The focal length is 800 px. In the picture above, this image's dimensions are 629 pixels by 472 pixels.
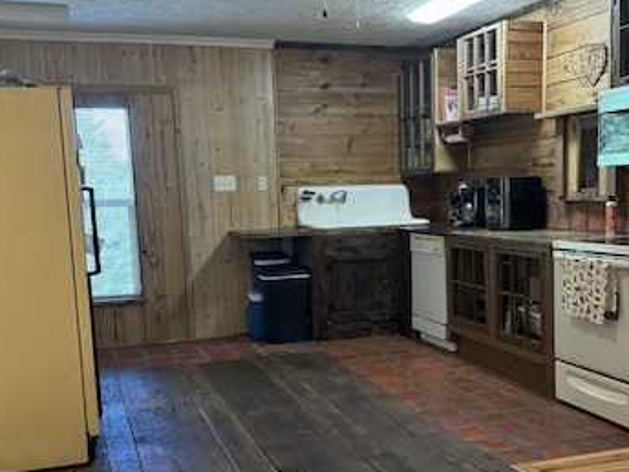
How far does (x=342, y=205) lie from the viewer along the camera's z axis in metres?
7.01

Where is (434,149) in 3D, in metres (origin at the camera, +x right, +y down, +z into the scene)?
(0.98, -0.70, 6.52)

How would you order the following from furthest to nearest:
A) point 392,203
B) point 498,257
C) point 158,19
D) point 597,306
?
1. point 392,203
2. point 158,19
3. point 498,257
4. point 597,306

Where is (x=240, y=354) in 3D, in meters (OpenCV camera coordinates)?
(-0.55, 0.88, 6.00)

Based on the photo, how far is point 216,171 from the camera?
6.76m

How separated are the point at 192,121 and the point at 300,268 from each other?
4.85ft

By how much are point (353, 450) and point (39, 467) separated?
4.54 feet

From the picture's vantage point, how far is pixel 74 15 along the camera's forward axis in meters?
5.77

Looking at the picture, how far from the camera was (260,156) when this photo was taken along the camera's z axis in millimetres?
6864

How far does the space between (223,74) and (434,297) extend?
2554mm

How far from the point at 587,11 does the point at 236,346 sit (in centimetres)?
349

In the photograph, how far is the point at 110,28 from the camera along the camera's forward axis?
20.4 ft

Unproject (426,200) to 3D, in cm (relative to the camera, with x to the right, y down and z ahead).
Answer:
(104, -32, 734)

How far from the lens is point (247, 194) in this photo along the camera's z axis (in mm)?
6858

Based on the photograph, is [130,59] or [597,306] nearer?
[597,306]

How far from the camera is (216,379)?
5.18m

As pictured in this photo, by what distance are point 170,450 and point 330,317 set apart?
8.90 feet

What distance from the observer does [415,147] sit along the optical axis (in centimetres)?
682

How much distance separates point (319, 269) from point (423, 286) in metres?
0.84

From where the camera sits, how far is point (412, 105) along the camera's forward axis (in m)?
6.84

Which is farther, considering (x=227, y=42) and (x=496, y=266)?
(x=227, y=42)

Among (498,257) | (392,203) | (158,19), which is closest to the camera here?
(498,257)

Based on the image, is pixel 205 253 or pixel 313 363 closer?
pixel 313 363
